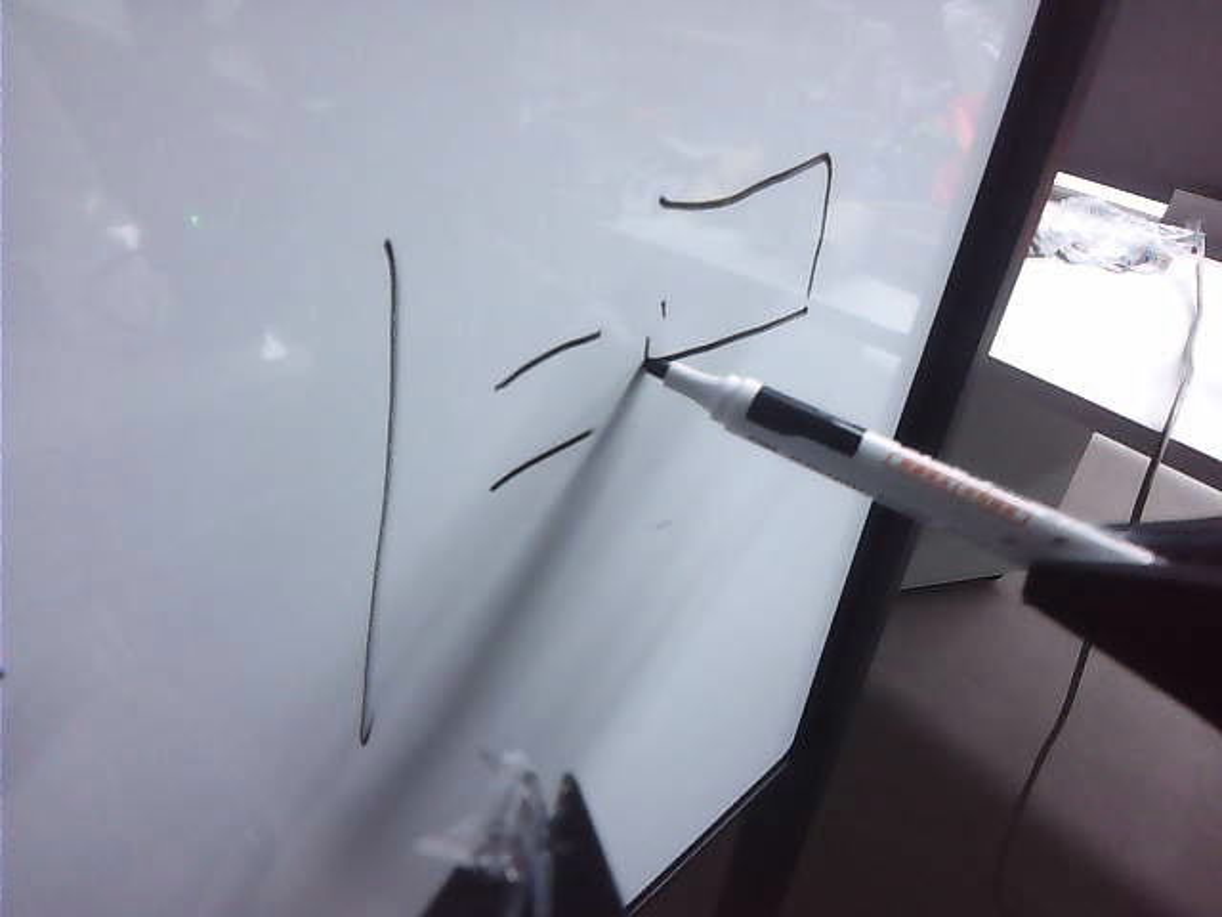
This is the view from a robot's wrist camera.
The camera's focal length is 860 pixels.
* **less depth (the marker pen vs the whiteboard):** The marker pen
* **the marker pen max extent:** 5 in
